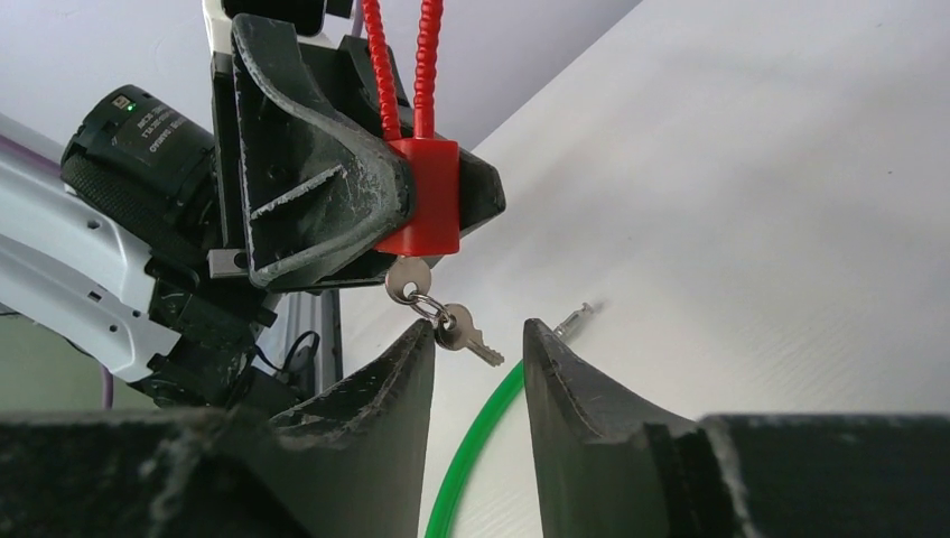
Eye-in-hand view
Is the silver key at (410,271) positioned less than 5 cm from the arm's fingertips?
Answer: Yes
